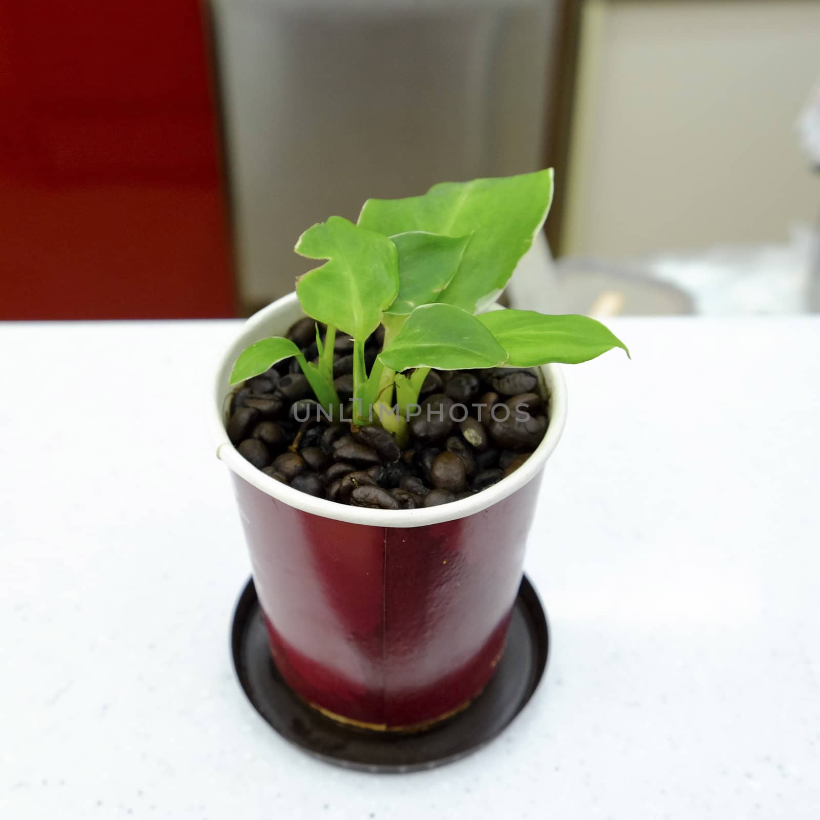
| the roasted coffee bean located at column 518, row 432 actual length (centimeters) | 1.3 |
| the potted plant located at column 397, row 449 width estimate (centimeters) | 7.8 |
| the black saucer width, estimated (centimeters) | 7.6 |
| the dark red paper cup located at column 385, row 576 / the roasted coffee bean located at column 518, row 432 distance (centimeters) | 4.6 |
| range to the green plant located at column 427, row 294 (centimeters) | 27.9 |
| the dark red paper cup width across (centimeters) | 9.2 |
